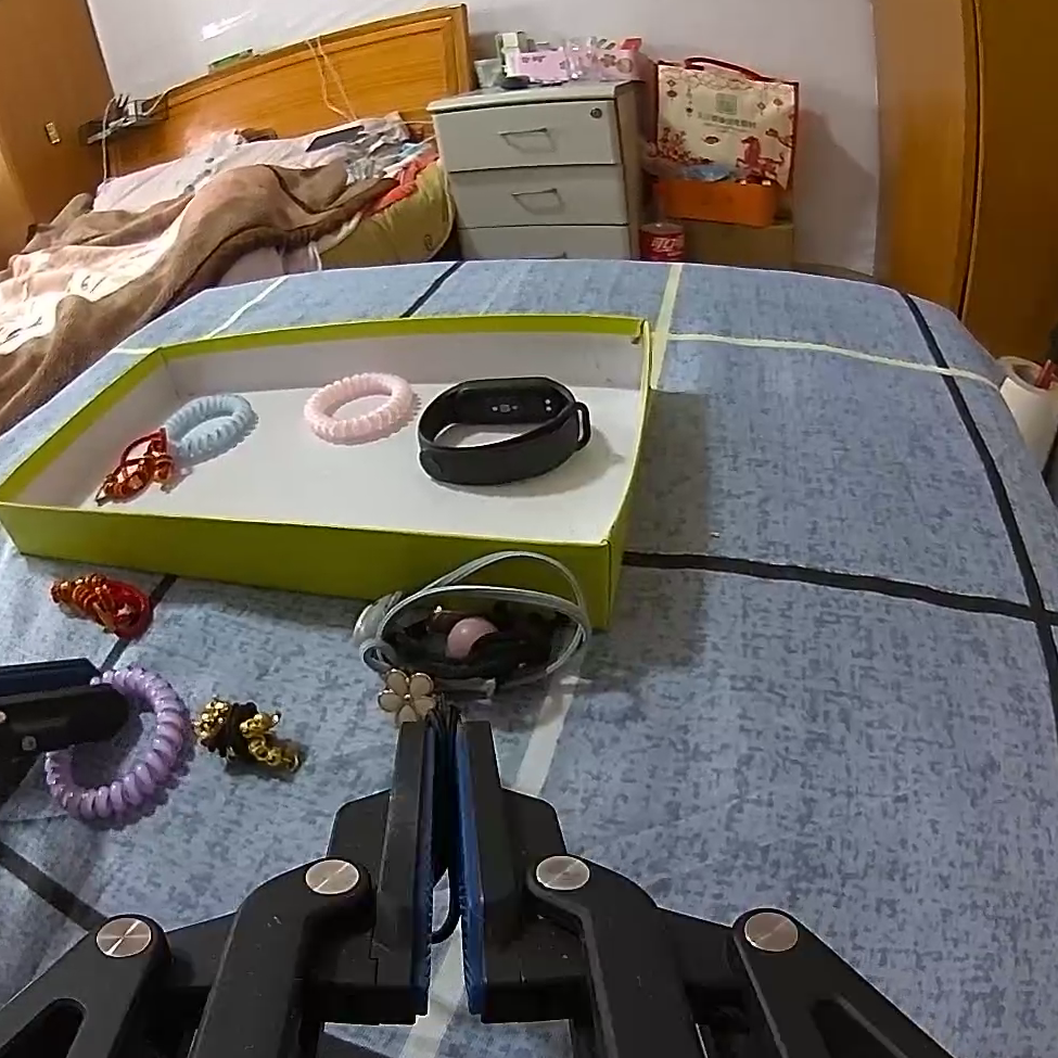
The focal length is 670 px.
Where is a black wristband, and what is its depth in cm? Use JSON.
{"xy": [540, 403], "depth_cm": 26.1}
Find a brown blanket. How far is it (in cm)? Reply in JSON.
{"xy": [257, 206], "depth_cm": 92.2}
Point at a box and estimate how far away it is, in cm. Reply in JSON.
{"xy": [257, 535], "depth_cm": 20.6}
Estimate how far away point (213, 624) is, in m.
0.219
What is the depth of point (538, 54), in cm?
124.0
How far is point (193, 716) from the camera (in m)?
0.192
